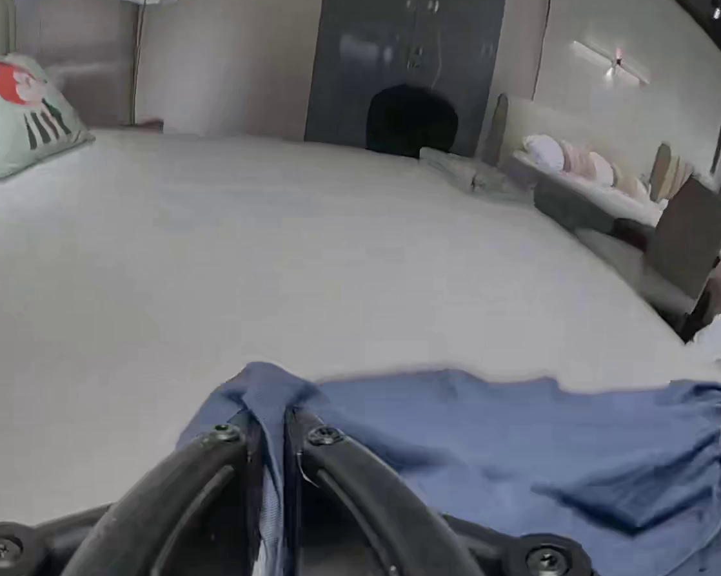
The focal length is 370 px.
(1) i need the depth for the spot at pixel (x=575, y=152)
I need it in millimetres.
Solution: 2540 mm
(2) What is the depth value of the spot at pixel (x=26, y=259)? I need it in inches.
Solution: 13.7 in
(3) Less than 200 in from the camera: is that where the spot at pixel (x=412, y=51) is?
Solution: yes
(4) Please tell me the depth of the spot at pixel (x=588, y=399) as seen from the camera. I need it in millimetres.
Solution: 374 mm
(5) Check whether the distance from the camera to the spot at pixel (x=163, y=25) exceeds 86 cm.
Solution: yes
